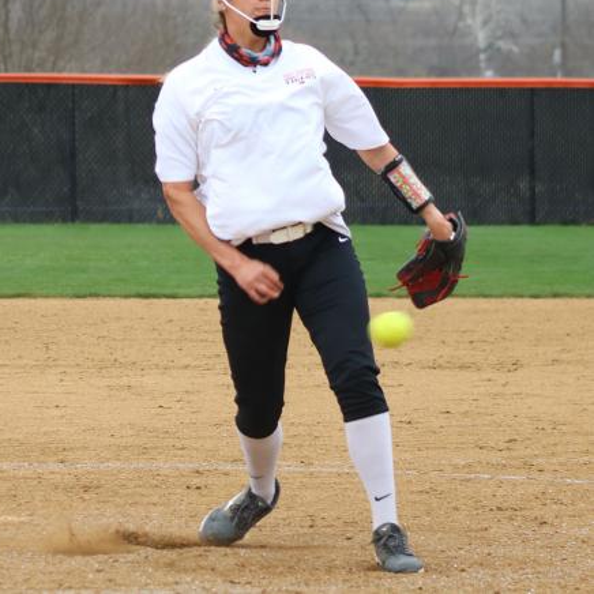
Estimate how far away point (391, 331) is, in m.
10.602
